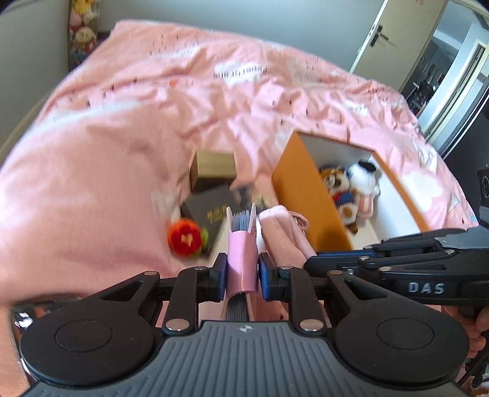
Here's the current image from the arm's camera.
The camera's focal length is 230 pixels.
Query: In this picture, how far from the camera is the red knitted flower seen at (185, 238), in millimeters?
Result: 249
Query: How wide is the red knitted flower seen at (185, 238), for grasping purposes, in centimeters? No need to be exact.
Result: 5
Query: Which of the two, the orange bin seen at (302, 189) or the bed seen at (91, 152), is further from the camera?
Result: orange bin
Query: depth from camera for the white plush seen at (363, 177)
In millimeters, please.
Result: 405
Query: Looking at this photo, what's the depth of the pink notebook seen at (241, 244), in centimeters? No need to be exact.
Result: 14
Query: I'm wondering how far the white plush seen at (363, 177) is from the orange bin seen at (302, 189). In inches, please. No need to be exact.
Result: 7
